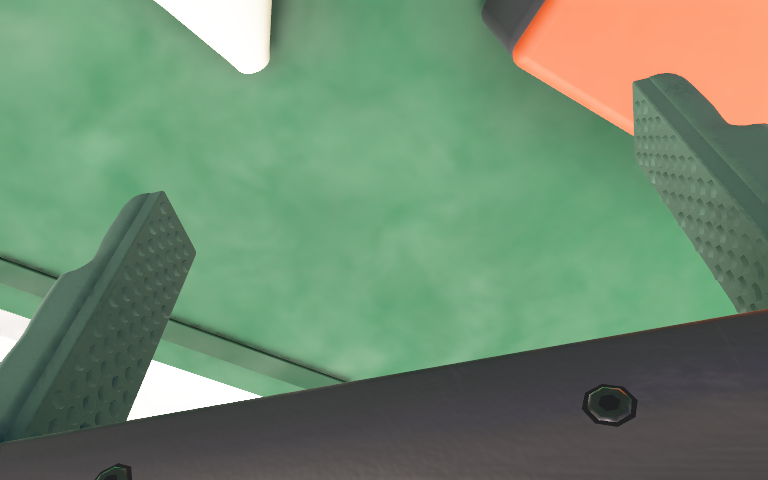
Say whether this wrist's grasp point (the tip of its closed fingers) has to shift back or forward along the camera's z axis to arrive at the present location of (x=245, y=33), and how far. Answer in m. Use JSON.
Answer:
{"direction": "forward", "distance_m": 0.078}

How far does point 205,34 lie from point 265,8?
0.023 metres

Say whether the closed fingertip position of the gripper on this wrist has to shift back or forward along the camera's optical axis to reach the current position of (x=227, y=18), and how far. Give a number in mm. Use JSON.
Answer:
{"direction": "forward", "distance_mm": 66}

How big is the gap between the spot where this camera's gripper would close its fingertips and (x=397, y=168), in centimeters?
14.5

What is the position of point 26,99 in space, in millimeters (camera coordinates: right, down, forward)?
(-150, -59, 266)

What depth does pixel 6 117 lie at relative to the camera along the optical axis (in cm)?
27.0

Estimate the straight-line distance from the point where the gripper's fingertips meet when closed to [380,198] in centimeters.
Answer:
15.2

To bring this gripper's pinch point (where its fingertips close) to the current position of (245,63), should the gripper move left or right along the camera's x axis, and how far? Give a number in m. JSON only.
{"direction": "left", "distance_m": 0.056}

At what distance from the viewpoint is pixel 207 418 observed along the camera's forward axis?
69 millimetres

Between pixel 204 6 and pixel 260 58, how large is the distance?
1.61 inches

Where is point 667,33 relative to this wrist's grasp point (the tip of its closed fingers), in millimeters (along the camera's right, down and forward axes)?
(89, -51, 53)

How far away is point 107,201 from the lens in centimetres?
29.5

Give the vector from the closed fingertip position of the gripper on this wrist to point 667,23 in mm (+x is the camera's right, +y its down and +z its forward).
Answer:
(88, -53, 51)

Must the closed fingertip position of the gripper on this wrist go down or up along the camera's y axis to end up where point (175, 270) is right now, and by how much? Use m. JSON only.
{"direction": "down", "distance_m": 0.023}

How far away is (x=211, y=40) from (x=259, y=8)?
0.022 metres

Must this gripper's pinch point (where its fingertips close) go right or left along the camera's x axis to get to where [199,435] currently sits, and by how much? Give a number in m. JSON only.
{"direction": "left", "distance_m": 0.022}

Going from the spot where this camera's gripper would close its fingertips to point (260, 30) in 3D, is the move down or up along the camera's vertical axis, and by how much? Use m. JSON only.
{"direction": "up", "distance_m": 0.062}

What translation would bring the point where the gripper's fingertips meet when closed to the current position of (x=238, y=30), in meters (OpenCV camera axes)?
(-0.054, -0.059, 0.075)

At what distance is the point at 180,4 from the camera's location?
208mm

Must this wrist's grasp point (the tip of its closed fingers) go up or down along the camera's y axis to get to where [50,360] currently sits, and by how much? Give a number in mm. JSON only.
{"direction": "down", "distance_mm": 36}
